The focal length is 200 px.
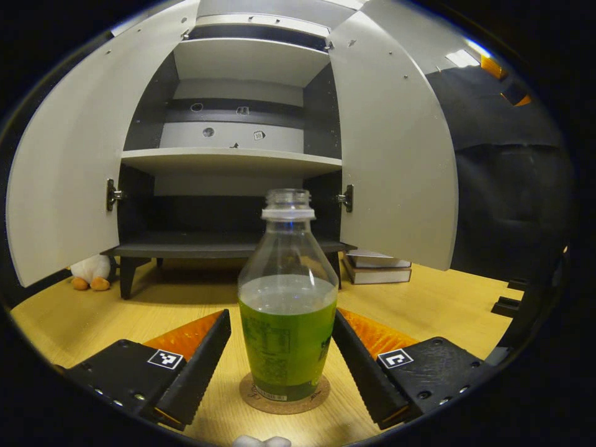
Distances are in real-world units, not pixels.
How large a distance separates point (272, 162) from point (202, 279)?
1.189 ft

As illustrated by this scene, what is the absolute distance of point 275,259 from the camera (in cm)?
11.1

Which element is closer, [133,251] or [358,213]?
[133,251]

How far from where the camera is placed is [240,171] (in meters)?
0.460

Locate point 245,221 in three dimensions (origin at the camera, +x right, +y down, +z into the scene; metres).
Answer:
(-0.156, -0.005, 0.577)

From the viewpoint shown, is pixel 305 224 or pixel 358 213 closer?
pixel 305 224

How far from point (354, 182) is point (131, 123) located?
1.544 ft

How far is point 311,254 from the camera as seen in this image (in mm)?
116

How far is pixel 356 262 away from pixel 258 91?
711 mm

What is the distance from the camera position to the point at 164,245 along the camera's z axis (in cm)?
30.9

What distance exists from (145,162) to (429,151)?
19.15 inches

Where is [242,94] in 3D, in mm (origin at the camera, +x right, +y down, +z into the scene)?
(-180, -512, 534)

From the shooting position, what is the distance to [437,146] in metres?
0.196

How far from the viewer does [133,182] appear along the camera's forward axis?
308mm

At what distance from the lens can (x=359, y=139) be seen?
1.148 feet

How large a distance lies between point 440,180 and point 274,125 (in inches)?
22.17

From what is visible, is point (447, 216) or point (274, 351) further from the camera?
point (447, 216)

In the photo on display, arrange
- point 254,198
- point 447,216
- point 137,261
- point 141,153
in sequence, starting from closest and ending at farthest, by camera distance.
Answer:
point 447,216, point 141,153, point 137,261, point 254,198

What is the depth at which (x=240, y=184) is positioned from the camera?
559 mm

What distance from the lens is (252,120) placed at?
22.17 inches

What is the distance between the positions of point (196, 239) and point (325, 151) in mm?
407

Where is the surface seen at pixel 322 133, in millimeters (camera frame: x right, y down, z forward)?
(74, -288, 505)

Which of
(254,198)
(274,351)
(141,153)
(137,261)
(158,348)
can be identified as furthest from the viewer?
(254,198)
